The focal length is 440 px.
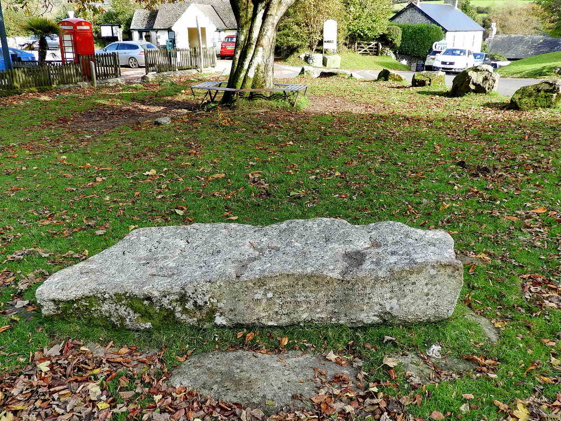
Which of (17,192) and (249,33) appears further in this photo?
(249,33)

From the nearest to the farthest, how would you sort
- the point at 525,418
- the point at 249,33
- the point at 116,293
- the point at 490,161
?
1. the point at 525,418
2. the point at 116,293
3. the point at 490,161
4. the point at 249,33

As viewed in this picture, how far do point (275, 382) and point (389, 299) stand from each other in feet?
4.10

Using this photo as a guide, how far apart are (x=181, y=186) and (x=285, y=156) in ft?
8.15

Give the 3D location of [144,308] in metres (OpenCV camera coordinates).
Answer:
(-1.21, 0.86, 3.89)

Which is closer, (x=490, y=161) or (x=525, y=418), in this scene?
(x=525, y=418)

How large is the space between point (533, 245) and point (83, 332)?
5281 mm

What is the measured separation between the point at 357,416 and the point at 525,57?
7204cm

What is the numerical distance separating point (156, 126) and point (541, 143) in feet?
30.9

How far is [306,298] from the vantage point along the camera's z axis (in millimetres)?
3985

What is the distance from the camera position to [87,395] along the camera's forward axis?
11.0 ft

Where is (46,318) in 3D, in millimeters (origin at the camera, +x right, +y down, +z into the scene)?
(-2210, 1018, 4117)

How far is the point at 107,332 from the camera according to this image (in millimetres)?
3987

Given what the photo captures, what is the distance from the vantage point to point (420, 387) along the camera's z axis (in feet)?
11.5

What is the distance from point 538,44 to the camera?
65014mm

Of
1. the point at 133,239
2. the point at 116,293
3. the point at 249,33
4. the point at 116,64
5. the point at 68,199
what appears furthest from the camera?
the point at 116,64

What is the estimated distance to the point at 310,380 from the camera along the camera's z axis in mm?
3528

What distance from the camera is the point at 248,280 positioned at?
385 centimetres

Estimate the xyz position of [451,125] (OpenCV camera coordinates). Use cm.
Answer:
(455, -226, 1196)

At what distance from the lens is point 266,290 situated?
3.91 metres

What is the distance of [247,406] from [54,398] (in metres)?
1.47

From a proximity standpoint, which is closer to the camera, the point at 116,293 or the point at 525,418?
the point at 525,418

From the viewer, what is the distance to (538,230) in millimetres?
5993
